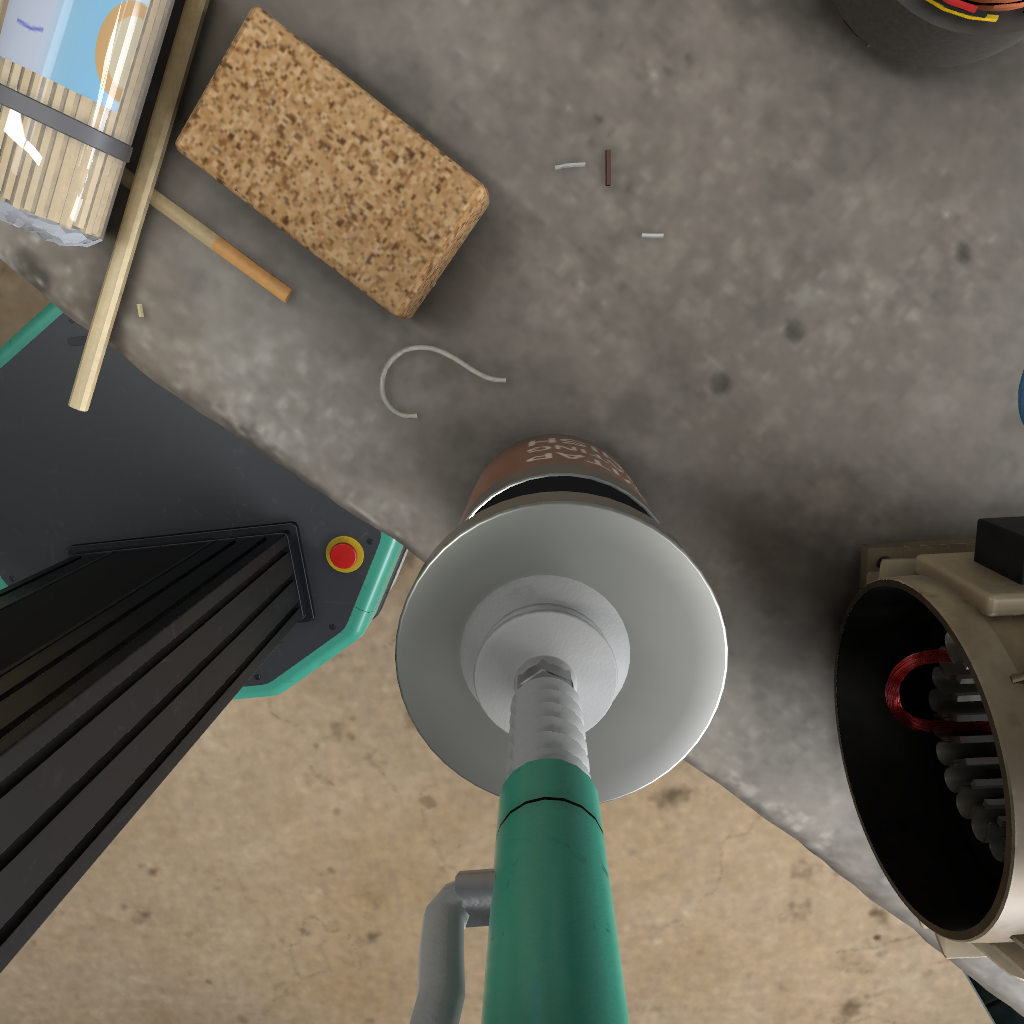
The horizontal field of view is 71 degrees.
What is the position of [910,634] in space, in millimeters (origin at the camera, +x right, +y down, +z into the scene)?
(183, 56, 327)

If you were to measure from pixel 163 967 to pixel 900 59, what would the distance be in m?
1.707

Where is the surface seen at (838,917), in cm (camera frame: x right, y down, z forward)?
(58.8, 73.0, 127.9)

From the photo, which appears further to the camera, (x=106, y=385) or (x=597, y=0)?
(x=106, y=385)

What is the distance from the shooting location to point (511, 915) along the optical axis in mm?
94

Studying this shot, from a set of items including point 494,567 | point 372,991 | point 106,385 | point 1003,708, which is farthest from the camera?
point 372,991

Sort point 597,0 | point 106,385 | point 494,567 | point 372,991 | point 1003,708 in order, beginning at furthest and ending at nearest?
1. point 372,991
2. point 106,385
3. point 597,0
4. point 1003,708
5. point 494,567

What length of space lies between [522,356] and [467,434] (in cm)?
4.4

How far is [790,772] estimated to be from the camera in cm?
36.8

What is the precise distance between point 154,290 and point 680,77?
24.6cm

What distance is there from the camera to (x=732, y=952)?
1.304 meters

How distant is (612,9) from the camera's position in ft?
0.948

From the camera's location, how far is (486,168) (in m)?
0.305

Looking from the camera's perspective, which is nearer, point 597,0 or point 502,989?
point 502,989

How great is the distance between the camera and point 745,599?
1.136 ft

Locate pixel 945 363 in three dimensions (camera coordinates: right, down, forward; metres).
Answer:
(0.194, -0.066, 0.317)

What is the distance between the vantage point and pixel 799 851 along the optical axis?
1.250 m

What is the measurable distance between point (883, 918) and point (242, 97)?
1.547 meters

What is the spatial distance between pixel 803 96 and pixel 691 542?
7.69 inches

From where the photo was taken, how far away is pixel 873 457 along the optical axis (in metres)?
0.328

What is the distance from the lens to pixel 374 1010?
1362 mm

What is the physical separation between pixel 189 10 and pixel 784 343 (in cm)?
28.5
